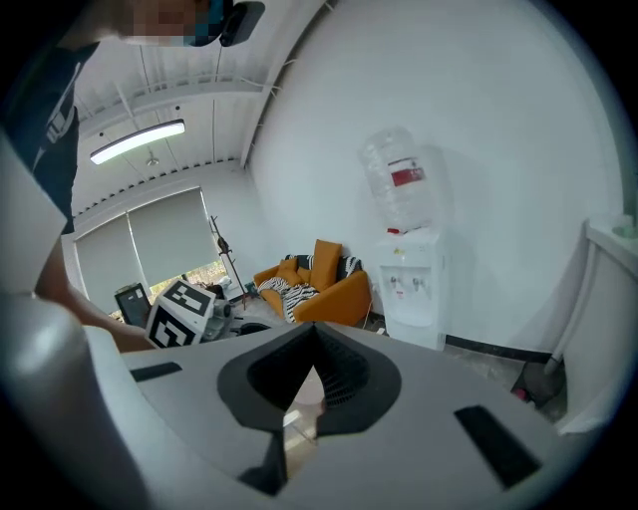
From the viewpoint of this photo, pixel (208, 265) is 263 cm away.
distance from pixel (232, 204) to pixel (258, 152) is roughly 115 cm
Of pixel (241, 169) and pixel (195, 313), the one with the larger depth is pixel (241, 169).
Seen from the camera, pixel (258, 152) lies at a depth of 216 cm.
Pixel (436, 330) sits 56 cm from the camera.
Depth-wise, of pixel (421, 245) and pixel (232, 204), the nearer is pixel (421, 245).
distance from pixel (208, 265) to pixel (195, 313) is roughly 325 cm
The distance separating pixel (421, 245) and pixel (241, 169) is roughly 347 cm.
